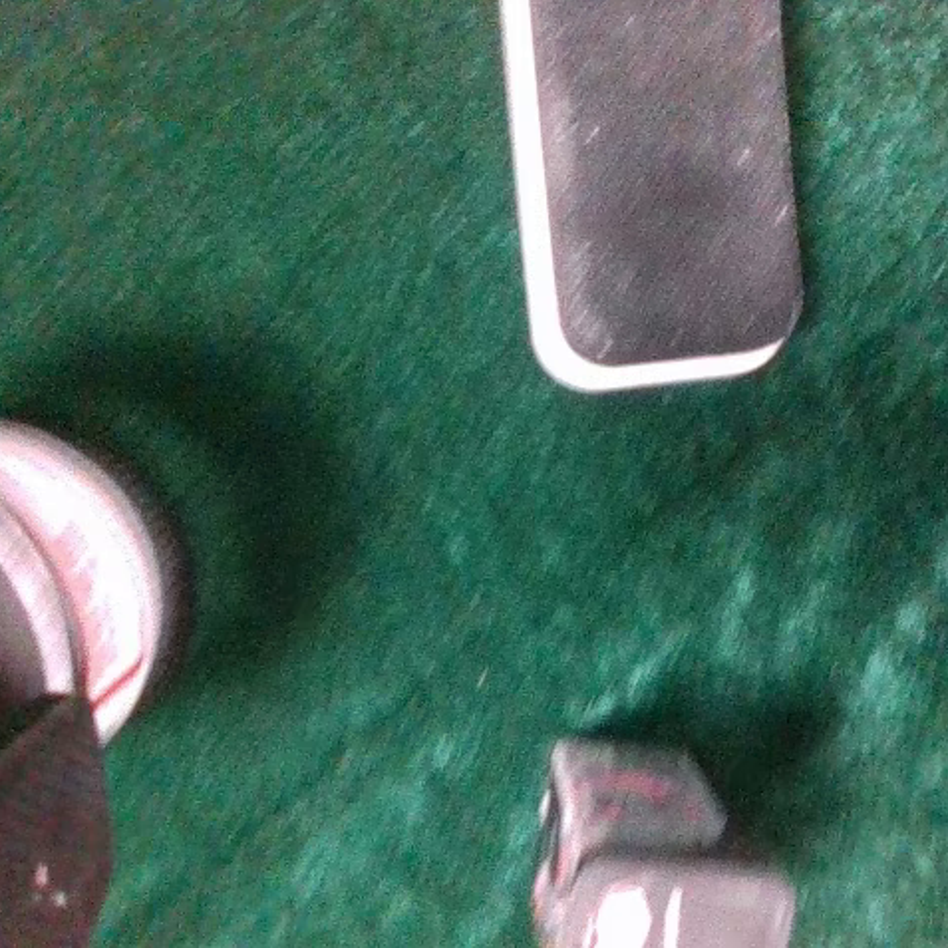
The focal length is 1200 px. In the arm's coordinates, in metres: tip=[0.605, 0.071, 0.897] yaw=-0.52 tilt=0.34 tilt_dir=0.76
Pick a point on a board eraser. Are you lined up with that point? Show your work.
Board eraser: pixel (646, 102)
Where the gripper would land: (487, 543)
Gap right in the picture ≈ 0.033 m
Gap up in the picture ≈ 0.099 m
Picture right, in the arm's axes = (cos(yaw), sin(yaw)) = (cos(-0.52), sin(-0.52)) = (0.868, -0.497)
Picture up, in the arm's axes = (-sin(yaw), cos(yaw)) = (0.497, 0.868)
Move = gap right × picture right + gap up × picture up = 0.033 × (0.868, -0.497) + 0.099 × (0.497, 0.868) = (0.078, 0.070) m
Target = tip + move = (0.605, 0.071) + (0.078, 0.070) = (0.683, 0.141) m
Length of the move = √(0.078² + 0.070²) = 0.105 m
Lined up (within 0.02 m)? 0.105 ≥ 0.02, so no
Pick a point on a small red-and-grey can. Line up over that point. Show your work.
Small red-and-grey can: pixel (42, 585)
Where the gripper would land: (487, 543)
Gap right in the picture ≈ -0.079 m
Gap up in the picture ≈ 0.005 m (as if seen from straight overhead; perspective puts the point's pixel below the landing spot)
Picture right, in the arm's axes = (cos(yaw), sin(yaw)) = (cos(-0.52), sin(-0.52)) = (0.868, -0.497)
Picture up, in the arm's axes = (-sin(yaw), cos(yaw)) = (0.497, 0.868)
Move = gap right × picture right + gap up × picture up = -0.079 × (0.868, -0.497) + 0.005 × (0.497, 0.868) = (-0.066, 0.044) m
Target = tip + move = (0.605, 0.071) + (-0.066, 0.044) = (0.539, 0.115) m
Length of the move = √((-0.066)² + 0.044²) = 0.079 m
Lined up already (within 0.02 m)? 0.079 ≥ 0.02, so no
